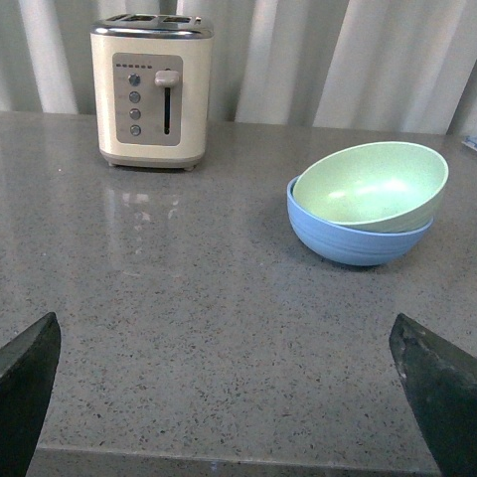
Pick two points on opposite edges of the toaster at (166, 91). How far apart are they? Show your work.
True size ~ 14.4 cm
Opposite edges: (94, 89), (208, 93)
Size in pixels = sqrt((208 - 94)**2 + (93 - 89)**2) = 114 px
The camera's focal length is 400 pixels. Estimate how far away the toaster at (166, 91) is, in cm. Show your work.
Depth = focal length * true size / size in pixels = 400 * 14.4 / 114 = 50.5 cm
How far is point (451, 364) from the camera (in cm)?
8.0
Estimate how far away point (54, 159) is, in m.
0.594
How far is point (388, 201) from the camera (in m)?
0.414
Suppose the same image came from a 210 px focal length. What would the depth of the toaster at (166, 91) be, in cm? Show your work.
Depth = focal length * true size / size in pixels = 210 * 14.4 / 114 = 26.5 cm
